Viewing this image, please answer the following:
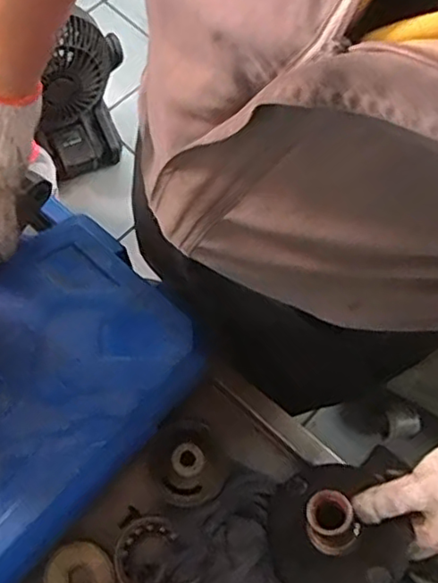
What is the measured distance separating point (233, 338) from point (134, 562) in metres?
0.237

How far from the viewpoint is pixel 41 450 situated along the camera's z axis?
0.473 meters

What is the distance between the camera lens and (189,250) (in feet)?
1.313

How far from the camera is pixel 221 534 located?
21.47 inches

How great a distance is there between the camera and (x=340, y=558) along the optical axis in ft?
1.758

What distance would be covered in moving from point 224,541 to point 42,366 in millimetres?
220

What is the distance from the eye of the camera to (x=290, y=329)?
2.154ft

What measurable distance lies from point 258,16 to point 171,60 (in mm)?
84

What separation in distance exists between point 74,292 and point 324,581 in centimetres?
32.3

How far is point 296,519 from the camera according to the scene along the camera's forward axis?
55.8 cm

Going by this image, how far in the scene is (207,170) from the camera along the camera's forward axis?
0.322 m

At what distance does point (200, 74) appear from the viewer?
0.950ft

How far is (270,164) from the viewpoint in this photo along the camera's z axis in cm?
30.5

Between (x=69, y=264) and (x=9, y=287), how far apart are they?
55 mm

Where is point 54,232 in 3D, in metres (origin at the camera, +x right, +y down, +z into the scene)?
(-0.151, -0.054, 0.538)

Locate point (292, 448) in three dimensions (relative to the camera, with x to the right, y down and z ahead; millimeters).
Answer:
(71, 158, 635)

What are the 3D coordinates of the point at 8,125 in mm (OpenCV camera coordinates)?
(-153, -120, 424)

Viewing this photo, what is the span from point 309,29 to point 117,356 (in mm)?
342
